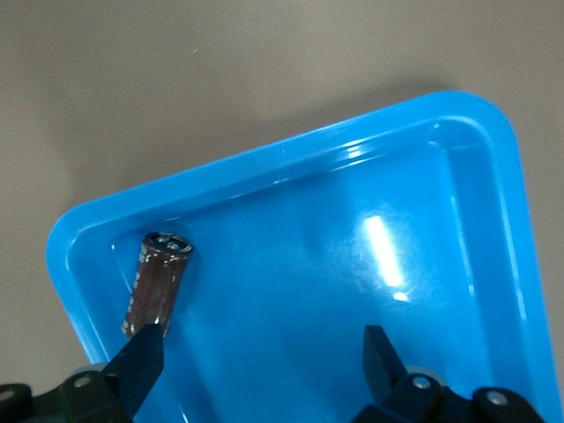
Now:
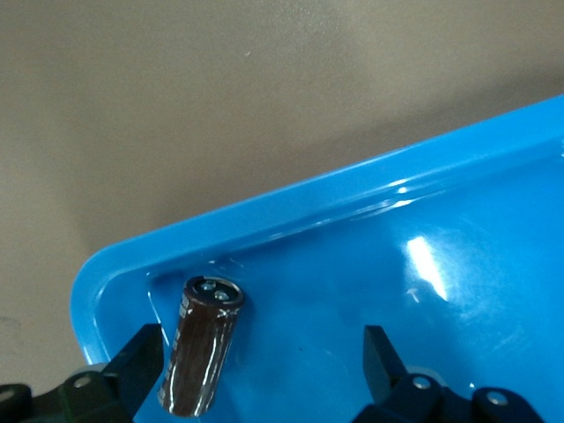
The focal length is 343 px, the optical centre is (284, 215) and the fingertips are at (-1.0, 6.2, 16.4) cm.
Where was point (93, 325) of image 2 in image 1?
[66, 269]
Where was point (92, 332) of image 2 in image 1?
[65, 275]
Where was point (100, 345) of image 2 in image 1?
[72, 287]
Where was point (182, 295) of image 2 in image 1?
[141, 245]
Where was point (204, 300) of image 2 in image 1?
[159, 248]
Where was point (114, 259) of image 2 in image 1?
[83, 216]
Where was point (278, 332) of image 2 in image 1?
[221, 277]
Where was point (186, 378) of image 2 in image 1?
[144, 310]
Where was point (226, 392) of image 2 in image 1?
[179, 327]
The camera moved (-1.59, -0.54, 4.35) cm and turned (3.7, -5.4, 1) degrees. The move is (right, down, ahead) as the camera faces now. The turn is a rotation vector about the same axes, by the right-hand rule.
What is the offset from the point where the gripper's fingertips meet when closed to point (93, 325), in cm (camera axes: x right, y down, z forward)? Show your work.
Match in image 1: (66, 269)
Lens distortion: small
Corrected for the turn = (66, 269) rotated by (-3.7, 5.4, -1) degrees = (108, 292)
Parallax in y = 292 − 325 = -33 px
Pixels from centre = 292 − 215 = 77 px
Depth = (focal length × move down − pixels from centre × move ahead) ÷ parallax = (343 × (-0.54) − 77 × 4.35) ÷ (-33) = (-185.22 − 334.95) ÷ (-33) = -520.17 ÷ (-33) = 15.8 cm
Right of the camera ≈ -8.9 cm
Down from the camera ≈ 5.2 cm
Offset = (right, down, depth) − fingertips = (-8.9, 5.2, 15.8) − (-1.0, 6.2, 16.4) = (-7.9, -1.0, -0.6) cm
Between the fingers? no
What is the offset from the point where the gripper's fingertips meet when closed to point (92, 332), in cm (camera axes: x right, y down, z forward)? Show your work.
Match in image 1: (65, 275)
Lens distortion: small
Corrected for the turn = (65, 275) rotated by (-3.7, 5.4, -1) degrees = (107, 298)
Parallax in y = 298 − 332 = -34 px
Pixels from centre = 298 − 215 = 83 px
Depth = (focal length × move down − pixels from centre × move ahead) ÷ parallax = (343 × (-0.54) − 83 × 4.35) ÷ (-34) = (-185.22 − 361.05) ÷ (-34) = -546.27 ÷ (-34) = 16.1 cm
Right of the camera ≈ -9.2 cm
Down from the camera ≈ 5.6 cm
Offset = (right, down, depth) − fingertips = (-9.2, 5.6, 16.1) − (-1.0, 6.2, 16.4) = (-8.2, -0.6, -0.3) cm
Between the fingers? no
